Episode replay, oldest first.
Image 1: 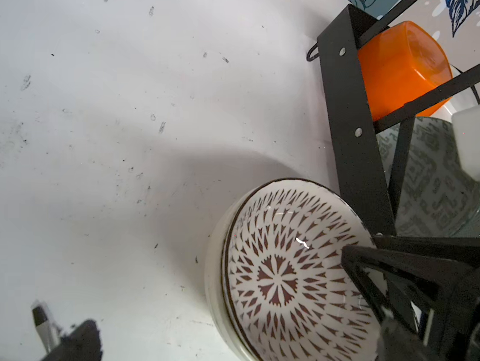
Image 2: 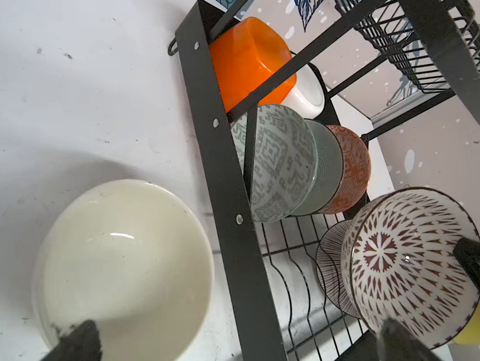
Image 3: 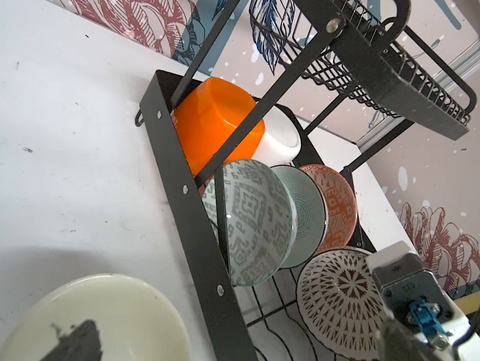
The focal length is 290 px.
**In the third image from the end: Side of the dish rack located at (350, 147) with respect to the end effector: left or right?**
right

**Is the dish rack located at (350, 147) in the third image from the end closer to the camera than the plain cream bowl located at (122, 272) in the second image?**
no

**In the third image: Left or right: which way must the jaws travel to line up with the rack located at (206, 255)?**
left

